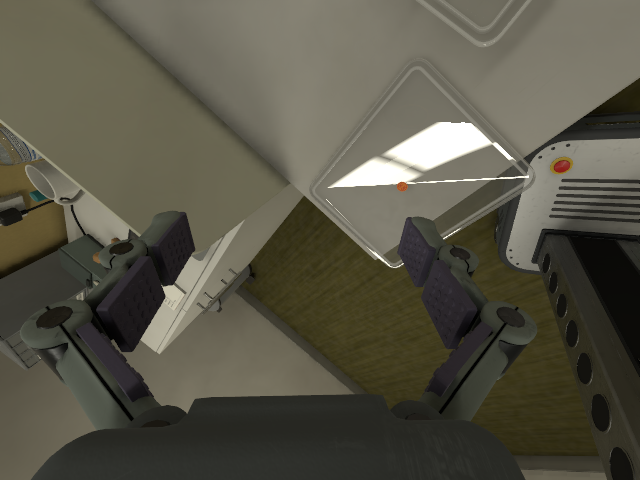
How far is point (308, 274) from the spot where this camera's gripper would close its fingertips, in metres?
1.632

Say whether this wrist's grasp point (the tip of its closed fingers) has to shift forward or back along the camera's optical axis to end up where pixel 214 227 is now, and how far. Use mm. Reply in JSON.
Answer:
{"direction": "forward", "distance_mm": 222}

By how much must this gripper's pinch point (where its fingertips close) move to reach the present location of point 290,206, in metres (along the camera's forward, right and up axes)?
(1.017, -0.114, 0.138)

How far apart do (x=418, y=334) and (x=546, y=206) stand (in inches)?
42.74

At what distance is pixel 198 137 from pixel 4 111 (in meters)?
0.203

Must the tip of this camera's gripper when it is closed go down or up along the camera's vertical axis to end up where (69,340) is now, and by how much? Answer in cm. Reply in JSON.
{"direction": "down", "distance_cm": 3.0}

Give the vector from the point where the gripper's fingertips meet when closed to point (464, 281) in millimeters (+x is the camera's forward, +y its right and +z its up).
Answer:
(-42, 63, -19)

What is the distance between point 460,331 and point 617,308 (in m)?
0.763

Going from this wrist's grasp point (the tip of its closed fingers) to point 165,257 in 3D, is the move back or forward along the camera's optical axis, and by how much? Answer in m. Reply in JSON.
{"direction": "back", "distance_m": 0.028}

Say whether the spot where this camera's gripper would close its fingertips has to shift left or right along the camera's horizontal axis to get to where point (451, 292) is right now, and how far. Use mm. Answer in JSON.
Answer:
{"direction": "right", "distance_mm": 57}

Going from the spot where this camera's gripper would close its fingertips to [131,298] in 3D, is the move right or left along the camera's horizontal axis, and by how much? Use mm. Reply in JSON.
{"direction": "left", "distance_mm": 52}

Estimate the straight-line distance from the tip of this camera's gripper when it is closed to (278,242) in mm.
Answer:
1586

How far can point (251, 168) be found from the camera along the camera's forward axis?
0.462 m

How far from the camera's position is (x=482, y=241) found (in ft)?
3.874

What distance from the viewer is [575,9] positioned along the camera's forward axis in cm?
25.8

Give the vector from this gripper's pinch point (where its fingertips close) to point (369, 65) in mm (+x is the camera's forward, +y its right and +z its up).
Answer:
(210, 74, 220)

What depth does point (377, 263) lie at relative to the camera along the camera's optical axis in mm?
1479

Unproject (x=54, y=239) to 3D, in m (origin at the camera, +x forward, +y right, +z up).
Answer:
(0.906, -0.883, 0.002)

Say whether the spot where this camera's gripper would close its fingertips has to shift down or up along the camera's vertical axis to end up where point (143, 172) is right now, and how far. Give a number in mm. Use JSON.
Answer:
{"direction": "up", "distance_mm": 82}

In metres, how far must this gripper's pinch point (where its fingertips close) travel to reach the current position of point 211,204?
0.280
